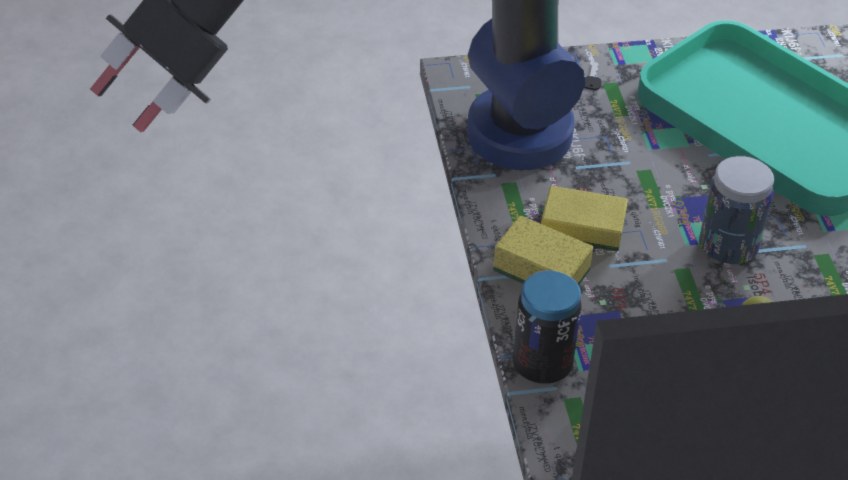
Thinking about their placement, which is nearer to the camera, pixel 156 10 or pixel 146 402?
pixel 156 10

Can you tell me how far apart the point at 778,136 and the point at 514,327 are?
467 mm

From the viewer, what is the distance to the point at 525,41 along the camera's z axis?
1.787 metres

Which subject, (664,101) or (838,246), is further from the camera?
(664,101)

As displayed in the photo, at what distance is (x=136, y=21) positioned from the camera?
1.571 m

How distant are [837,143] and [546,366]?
1.806 feet

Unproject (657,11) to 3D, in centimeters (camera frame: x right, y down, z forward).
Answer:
(48.2, -47.1, 325.8)

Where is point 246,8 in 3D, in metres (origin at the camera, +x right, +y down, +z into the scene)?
(-0.363, -0.473, 3.227)

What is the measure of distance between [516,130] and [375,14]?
1.394 metres

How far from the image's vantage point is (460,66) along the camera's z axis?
6.681ft

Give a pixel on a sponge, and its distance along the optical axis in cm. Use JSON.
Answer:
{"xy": [540, 252], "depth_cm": 174.8}

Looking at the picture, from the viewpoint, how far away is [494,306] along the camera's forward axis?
174.2 cm

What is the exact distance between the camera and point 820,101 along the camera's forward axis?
6.569 feet

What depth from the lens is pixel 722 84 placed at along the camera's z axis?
202.1 centimetres

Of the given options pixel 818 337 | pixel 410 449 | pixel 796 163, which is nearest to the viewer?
pixel 818 337

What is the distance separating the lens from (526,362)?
164.6cm

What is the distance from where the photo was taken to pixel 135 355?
2566mm

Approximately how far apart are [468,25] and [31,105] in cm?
88.0
